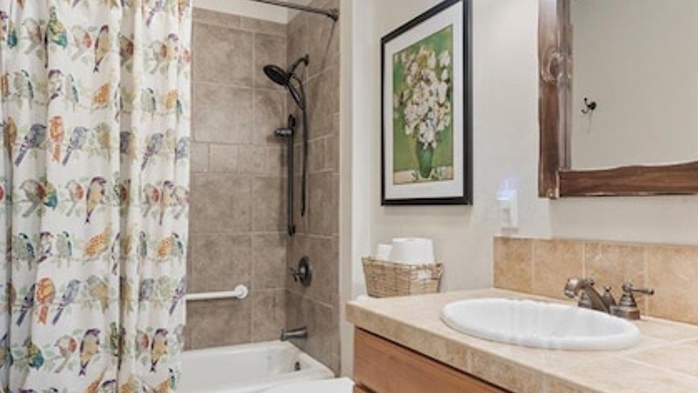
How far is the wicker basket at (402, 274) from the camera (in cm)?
196.9
